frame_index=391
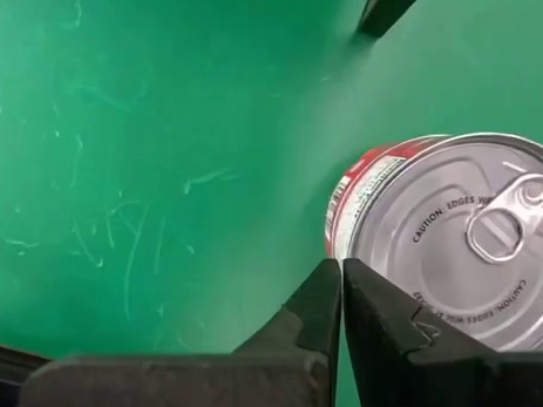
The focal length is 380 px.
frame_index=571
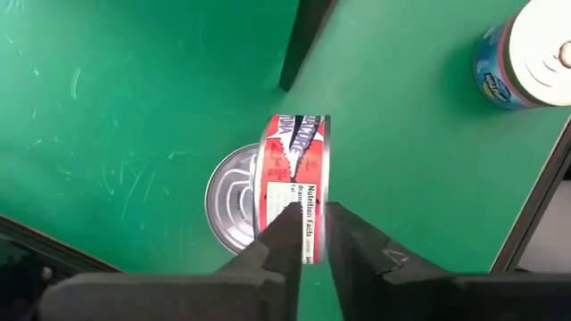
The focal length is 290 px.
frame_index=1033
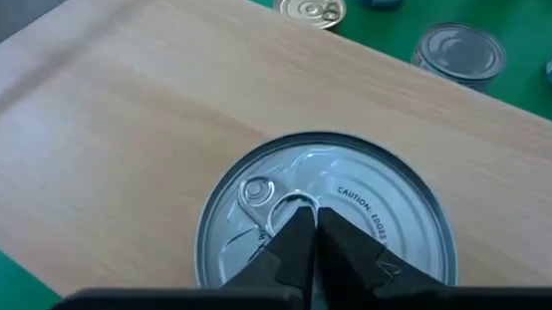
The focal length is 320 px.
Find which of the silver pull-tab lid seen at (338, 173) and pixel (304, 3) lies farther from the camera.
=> Pixel (304, 3).
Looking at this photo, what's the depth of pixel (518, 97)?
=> 36.7 cm.
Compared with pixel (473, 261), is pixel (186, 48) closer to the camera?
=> No.
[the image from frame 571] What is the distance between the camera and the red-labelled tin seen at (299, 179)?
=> 12.6 cm.
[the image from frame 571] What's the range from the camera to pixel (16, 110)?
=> 22.1 cm.
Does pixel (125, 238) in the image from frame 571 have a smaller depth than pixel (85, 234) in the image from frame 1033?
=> No.
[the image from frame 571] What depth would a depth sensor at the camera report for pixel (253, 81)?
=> 23.7 cm.
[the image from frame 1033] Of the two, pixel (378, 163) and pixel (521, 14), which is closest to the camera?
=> Pixel (378, 163).
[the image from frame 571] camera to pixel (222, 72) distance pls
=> 23.4 cm.
